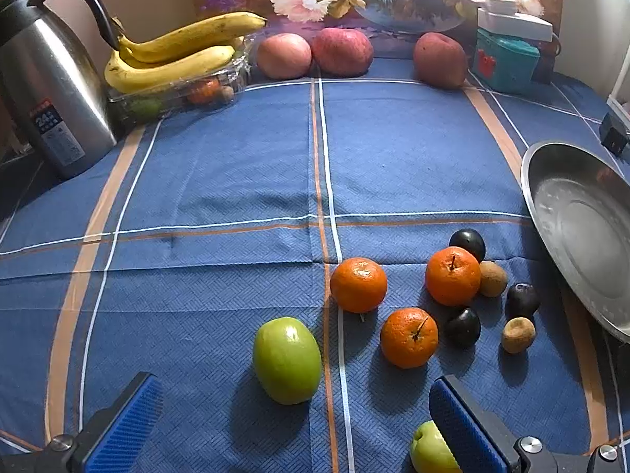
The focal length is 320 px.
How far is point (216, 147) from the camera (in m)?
0.310
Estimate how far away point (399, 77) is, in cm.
34.8
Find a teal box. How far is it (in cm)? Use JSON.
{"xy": [503, 59], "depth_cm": 28.7}
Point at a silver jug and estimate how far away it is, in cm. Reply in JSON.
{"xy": [50, 88], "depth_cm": 23.3}
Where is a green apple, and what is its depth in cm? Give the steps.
Position in the image: (286, 352)
Edge pixels: (276, 318), (297, 402)
Size in pixels = sqrt((297 - 276)**2 + (402 - 318)**2) = 87 px
Real size ~ 4.9 cm
Distance = focal length * real size / size in pixels = 320 * 4.9 / 87 = 18.0 cm
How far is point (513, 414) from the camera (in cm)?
16.5
